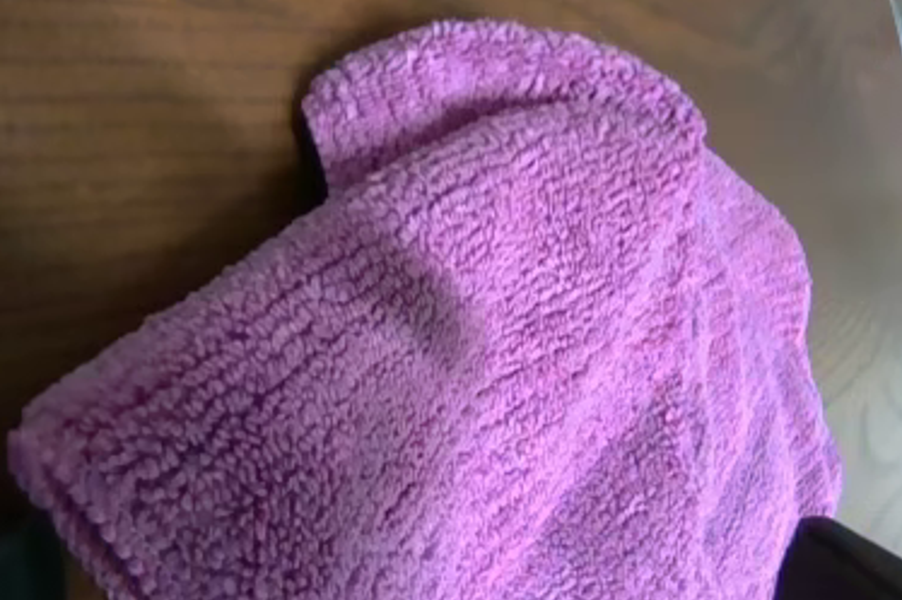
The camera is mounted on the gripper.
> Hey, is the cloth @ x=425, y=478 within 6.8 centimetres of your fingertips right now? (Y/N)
Y.
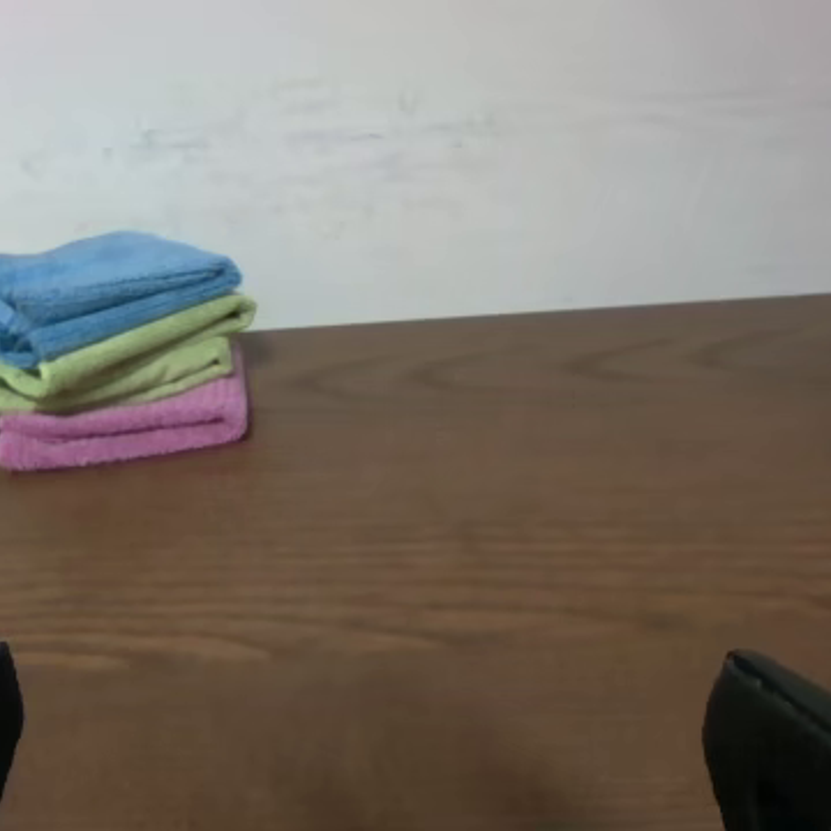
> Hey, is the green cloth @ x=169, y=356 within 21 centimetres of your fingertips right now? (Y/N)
N.
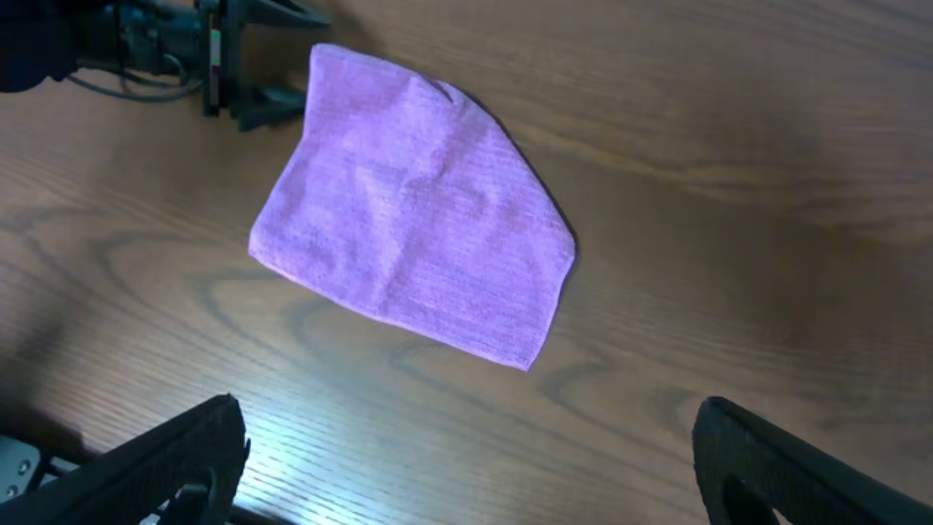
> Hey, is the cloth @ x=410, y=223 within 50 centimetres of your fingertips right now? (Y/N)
Y.
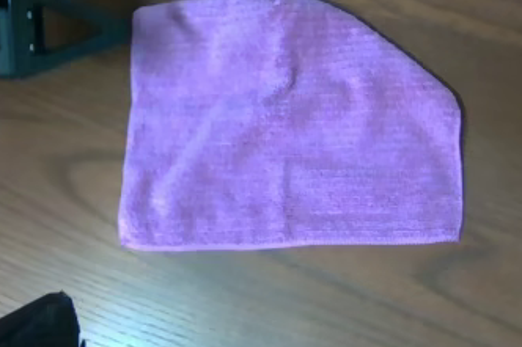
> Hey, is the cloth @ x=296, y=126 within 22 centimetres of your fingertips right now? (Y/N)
N.
